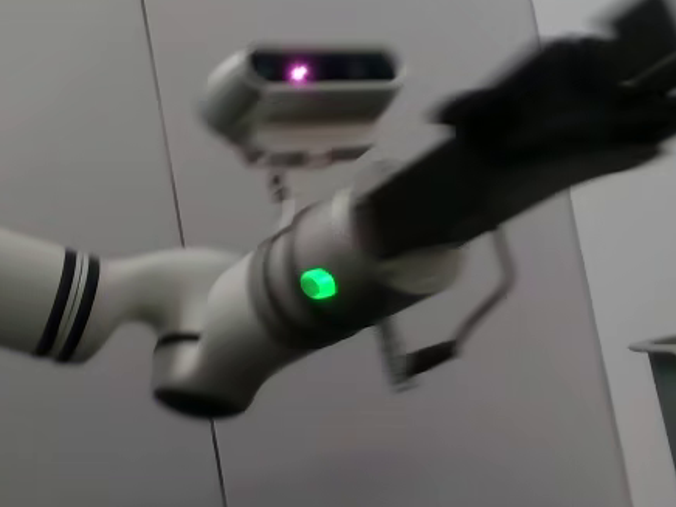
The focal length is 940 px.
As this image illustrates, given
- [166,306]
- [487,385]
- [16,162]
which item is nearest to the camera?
[166,306]

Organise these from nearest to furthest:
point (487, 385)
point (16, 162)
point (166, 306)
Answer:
point (166, 306) < point (16, 162) < point (487, 385)

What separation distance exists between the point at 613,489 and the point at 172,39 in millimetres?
579

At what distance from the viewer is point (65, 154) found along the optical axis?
0.745 m

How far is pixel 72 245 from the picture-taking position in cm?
73.7

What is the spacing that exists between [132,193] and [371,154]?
0.220m

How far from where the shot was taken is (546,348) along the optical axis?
2.951 ft

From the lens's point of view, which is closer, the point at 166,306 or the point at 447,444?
the point at 166,306

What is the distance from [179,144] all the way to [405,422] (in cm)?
31.0

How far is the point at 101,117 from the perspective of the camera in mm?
759

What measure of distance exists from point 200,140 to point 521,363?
14.27 inches

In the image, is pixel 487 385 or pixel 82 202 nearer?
pixel 82 202

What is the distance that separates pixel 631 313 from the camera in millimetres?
887

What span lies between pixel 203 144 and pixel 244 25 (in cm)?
11.7

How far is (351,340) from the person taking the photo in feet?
2.676

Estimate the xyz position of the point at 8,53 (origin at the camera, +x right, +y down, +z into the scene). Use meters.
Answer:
(-0.262, -0.159, 0.741)

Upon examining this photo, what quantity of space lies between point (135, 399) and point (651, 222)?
1.557 ft

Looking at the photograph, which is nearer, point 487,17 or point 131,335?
point 131,335

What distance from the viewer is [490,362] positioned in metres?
0.872

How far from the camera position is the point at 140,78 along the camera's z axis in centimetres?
77.6

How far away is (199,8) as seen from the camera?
0.805 meters

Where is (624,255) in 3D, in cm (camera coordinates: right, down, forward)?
(26.7, 0.1, 88.6)

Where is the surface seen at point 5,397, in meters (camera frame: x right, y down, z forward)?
(-0.248, 0.107, 0.702)
